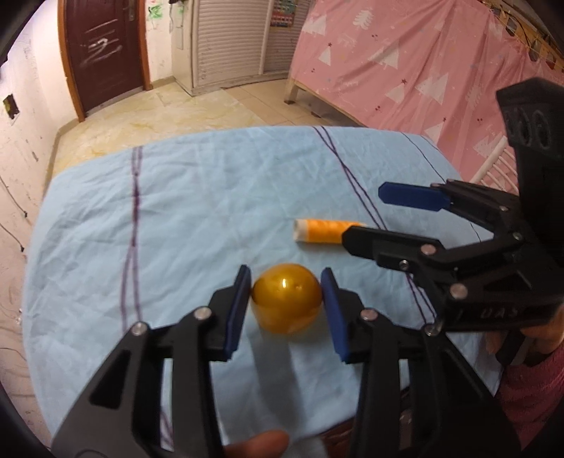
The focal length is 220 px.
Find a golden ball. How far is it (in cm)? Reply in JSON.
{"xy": [286, 293], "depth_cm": 9.8}
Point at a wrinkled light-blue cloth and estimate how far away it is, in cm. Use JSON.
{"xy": [222, 197], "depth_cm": 16.7}
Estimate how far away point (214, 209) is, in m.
0.160
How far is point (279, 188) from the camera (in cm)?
18.2
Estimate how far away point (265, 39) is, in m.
1.560
